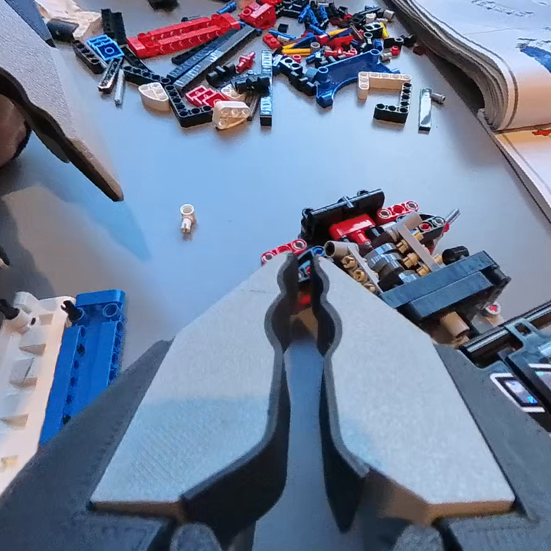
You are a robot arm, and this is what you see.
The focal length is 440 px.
how far point [124, 164] from point [270, 87]
[cm] Answer in JSON. Answer: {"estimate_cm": 11.8}
How far does the camera sit from point [431, 157] in cm? Answer in JSON. Answer: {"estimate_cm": 28.6}
Looking at this photo, what's the depth of point [245, 549] in cm? Answer in JSON. Answer: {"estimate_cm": 15.3}
Is point [124, 164] or is point [509, 506] the farther one from the camera? Answer in JSON. Answer: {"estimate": "point [124, 164]"}
Seen from the camera, which is farther off, point [208, 363] or point [270, 87]? Answer in JSON. Answer: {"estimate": "point [270, 87]"}
Say the depth of point [136, 450]. [cm] Answer in JSON. Answer: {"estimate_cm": 7.2}
